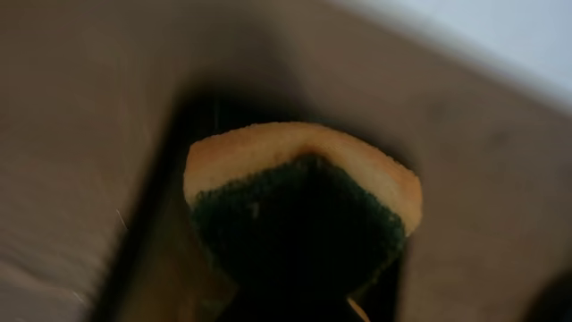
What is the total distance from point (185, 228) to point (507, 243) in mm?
305

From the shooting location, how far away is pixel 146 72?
240mm

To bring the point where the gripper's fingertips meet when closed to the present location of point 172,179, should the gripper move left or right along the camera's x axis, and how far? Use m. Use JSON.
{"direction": "left", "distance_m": 0.087}

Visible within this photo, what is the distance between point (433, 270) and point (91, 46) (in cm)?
34.9

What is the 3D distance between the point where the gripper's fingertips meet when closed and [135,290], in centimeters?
15.2

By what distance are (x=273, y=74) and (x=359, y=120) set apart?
0.09 metres

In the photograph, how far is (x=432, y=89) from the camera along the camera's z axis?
0.32 m

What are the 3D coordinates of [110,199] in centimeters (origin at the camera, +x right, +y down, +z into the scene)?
(-12.8, 2.8, 20.7)

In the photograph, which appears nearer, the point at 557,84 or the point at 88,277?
the point at 88,277

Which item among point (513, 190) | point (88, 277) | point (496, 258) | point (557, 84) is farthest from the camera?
point (557, 84)

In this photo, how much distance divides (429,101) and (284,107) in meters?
0.16

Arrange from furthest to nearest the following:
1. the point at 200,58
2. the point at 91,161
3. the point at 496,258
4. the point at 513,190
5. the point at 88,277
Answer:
the point at 513,190 → the point at 496,258 → the point at 200,58 → the point at 91,161 → the point at 88,277

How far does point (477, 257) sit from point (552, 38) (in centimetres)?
24.0

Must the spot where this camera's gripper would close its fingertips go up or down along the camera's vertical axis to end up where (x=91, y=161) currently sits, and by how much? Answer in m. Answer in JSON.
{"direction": "up", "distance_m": 0.034}

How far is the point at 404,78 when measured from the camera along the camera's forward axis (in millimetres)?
310

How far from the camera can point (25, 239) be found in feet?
0.62

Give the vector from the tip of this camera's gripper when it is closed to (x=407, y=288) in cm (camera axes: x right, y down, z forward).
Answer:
(10.4, 7.5, 15.2)

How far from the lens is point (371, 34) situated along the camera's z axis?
314 mm

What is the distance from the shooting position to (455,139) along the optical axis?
305mm

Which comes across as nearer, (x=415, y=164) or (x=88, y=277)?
(x=88, y=277)

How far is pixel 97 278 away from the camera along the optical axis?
19.2cm

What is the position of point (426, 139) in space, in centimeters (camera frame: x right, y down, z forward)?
(14.1, -2.2, 29.5)

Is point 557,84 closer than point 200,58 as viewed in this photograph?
No

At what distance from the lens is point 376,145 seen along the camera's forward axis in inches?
10.95

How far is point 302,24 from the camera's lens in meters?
0.29

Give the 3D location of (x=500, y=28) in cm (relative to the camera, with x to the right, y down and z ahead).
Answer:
(22.5, -14.2, 30.5)

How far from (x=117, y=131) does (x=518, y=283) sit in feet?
1.26
